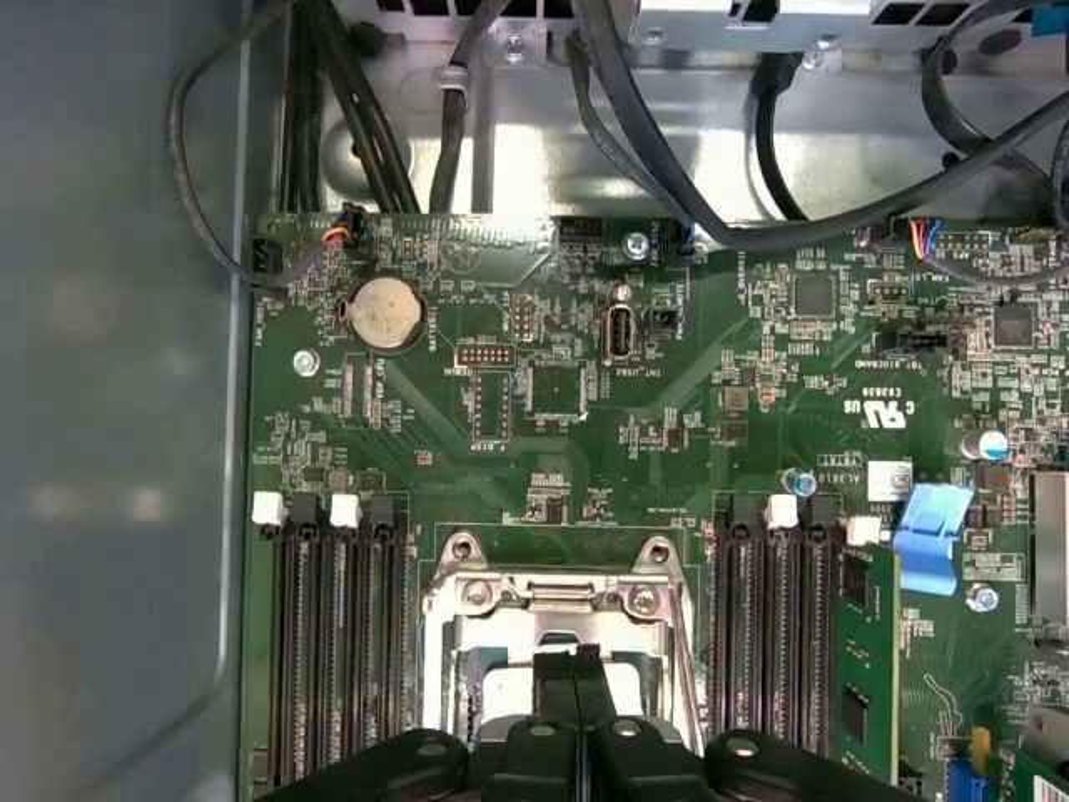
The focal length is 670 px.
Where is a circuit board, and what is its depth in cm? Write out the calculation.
Position in the image: (595, 385)
Endpoints: (286, 506), (1028, 507)
Size in pixels = √((1028 − 286)² + (507 − 506)²) = 742 px
Actual size ≈ 20.7 cm
Distance from the camera = focal length × actual size ÷ size in pixels = 670 × 20.7 ÷ 742 = 18.7 cm
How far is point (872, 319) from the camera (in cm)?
19.0
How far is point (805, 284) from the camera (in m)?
0.191
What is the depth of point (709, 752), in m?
0.106
